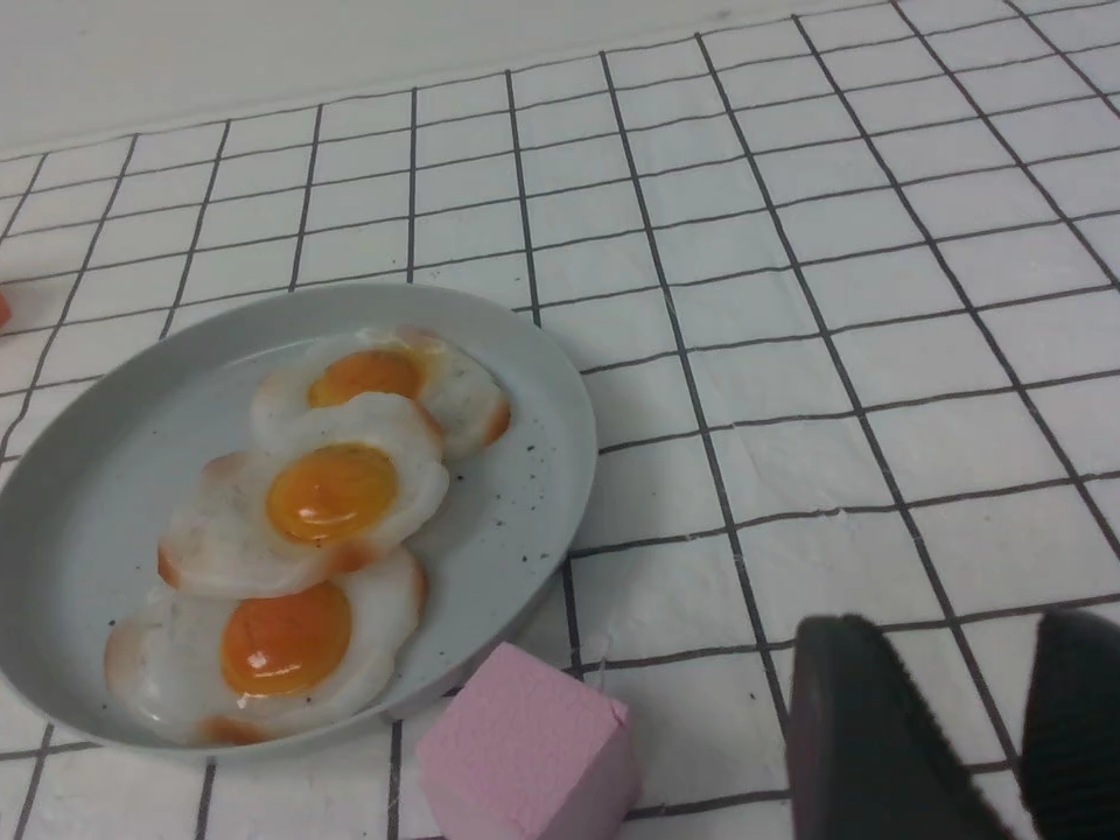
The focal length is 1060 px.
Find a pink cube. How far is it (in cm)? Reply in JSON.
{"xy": [525, 748], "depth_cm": 21.2}
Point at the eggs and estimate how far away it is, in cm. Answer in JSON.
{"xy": [333, 490], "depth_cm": 30.5}
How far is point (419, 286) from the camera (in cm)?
37.7
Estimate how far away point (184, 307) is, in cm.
43.1
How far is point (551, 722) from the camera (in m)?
0.214
